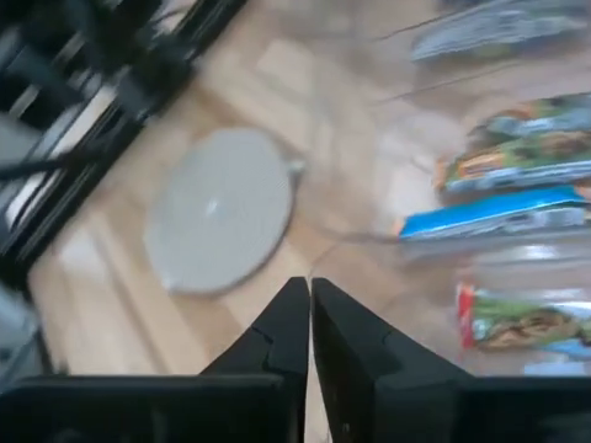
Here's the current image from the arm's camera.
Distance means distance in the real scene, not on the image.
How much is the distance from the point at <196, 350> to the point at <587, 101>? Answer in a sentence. They're about 39.1 cm apart.
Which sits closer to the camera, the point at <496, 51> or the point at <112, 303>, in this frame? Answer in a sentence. It looks like the point at <496, 51> is nearer.
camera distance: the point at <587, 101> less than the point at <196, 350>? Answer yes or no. yes
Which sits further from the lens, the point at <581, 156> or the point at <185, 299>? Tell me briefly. The point at <185, 299>, by depth.
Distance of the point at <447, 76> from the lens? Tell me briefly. Roughly 37.1 cm from the viewpoint.
